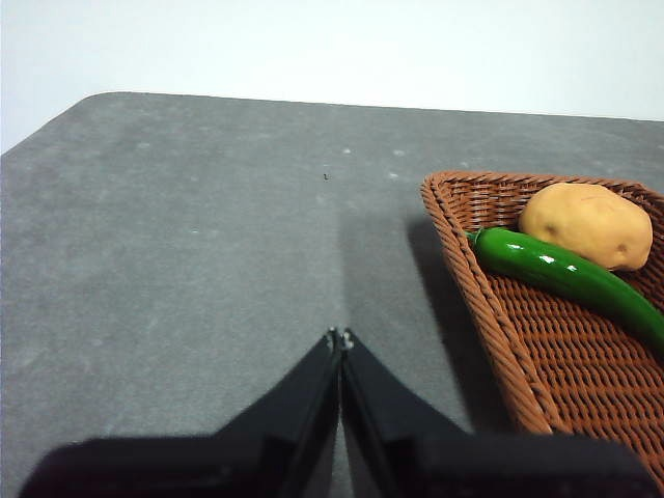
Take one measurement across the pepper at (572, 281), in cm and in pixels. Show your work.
Real size ~ 2.9 cm
Edge pixels: (564, 297), (584, 258)
Size in pixels = sqrt((584 - 564)**2 + (297 - 258)**2) = 44 px
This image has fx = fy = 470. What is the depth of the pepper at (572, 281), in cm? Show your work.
Distance from the camera = focal length * real size / size in pixels = 470 * 2.9 / 44 = 31.0 cm
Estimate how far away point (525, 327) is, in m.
0.303
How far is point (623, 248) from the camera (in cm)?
32.9
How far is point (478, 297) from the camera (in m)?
0.245
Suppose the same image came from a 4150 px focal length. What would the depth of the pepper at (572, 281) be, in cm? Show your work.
Distance from the camera = focal length * real size / size in pixels = 4150 * 2.9 / 44 = 273.5 cm
